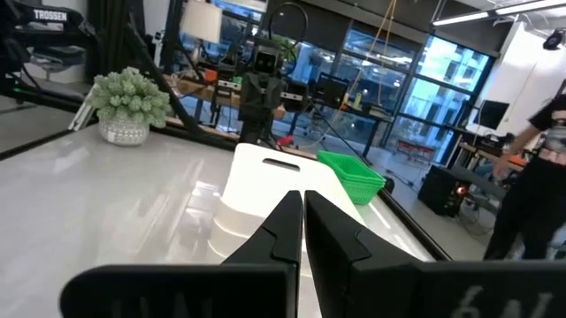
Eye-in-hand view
Which is nearest the camera out of pixel (202, 254) and pixel (408, 101)? Answer in a sentence.
That would be pixel (202, 254).
Which is nearest the camera out of pixel (406, 149) and pixel (523, 90)? Answer in a sentence.
That would be pixel (523, 90).
What depth would a depth sensor at the camera report for pixel (538, 39) in meters? Tell me briefly.
3.75 meters, roughly.
From this vantage point, how far off is pixel (536, 51) in meters? Answer in a sentence.
I'd estimate 3.76 meters.
distance from camera to pixel (348, 34) in meters? Answer in a sentence.
I'd estimate 4.16 meters.
Taking depth into account, what's the distance between pixel (202, 254) and pixel (408, 101) in meters? Answer in a sentence.
I get 4.73 meters.
